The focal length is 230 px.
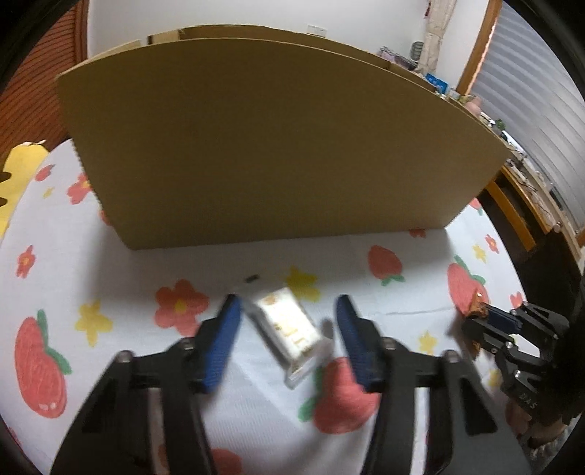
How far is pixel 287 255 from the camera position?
150 mm

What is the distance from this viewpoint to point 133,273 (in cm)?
11.8

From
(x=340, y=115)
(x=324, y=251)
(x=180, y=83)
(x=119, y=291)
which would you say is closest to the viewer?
(x=180, y=83)

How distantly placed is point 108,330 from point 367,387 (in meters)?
0.139

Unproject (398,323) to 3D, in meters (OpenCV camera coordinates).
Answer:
(0.075, 0.057, 0.137)

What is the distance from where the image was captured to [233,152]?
0.085 m

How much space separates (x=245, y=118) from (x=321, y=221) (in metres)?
0.089

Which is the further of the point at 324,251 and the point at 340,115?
the point at 324,251

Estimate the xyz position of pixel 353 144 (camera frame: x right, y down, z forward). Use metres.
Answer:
(0.029, -0.045, 0.094)

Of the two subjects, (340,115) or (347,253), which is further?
(347,253)

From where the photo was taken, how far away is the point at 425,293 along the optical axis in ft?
0.511

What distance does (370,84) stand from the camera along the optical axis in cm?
6.6

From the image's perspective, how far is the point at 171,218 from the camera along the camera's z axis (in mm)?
110

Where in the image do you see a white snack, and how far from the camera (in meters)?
(289, 329), 0.107 meters

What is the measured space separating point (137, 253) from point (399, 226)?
0.206 metres

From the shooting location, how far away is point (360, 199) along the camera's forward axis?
0.134 m

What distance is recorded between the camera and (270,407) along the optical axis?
0.094 meters

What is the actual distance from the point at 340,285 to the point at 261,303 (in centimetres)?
5.9
